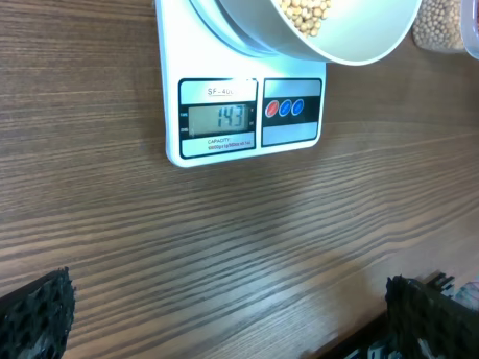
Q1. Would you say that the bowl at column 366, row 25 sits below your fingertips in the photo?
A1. no

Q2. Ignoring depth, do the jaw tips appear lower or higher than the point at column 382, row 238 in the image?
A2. lower

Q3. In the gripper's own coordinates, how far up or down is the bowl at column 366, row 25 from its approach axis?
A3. 6.1 cm up

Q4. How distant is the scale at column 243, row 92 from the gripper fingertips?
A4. about 18.5 cm

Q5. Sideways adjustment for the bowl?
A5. 9.3 cm to the right

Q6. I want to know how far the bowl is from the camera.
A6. about 24.3 cm

